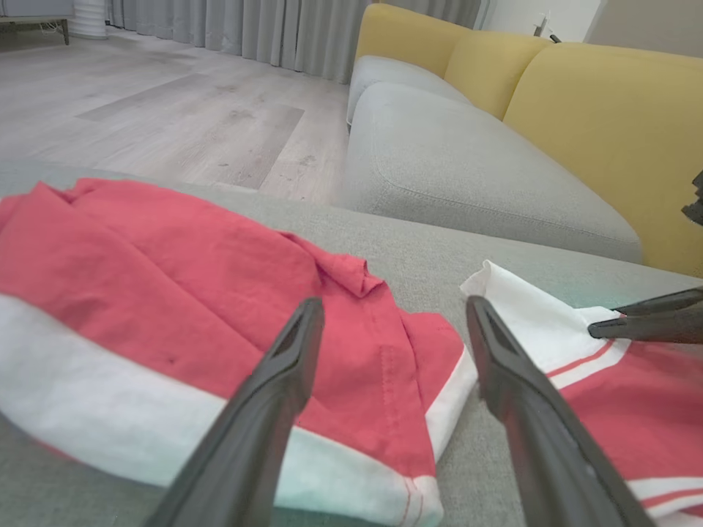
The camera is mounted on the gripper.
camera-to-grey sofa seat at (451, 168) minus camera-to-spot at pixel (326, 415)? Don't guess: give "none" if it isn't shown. ~48 centimeters.
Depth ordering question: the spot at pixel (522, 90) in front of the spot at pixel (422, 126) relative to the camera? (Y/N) N.
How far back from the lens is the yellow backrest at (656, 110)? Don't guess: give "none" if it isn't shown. ~70 centimeters.
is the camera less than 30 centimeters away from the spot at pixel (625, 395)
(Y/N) Y.
